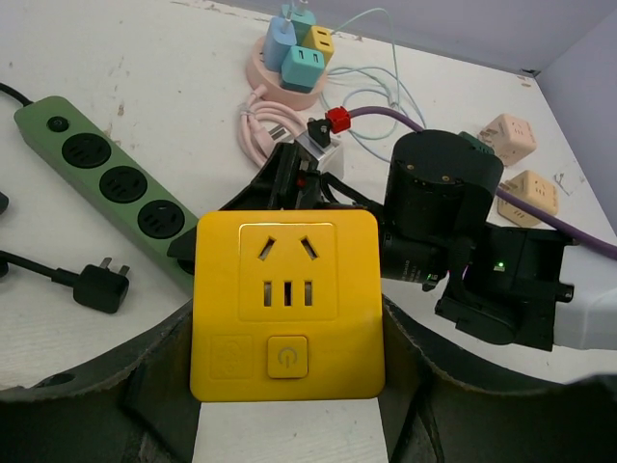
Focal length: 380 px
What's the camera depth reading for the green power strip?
Approx. 319mm

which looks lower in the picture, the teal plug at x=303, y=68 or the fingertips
The fingertips

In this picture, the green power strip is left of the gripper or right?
Left

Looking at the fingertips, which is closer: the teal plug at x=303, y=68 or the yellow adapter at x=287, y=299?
The yellow adapter

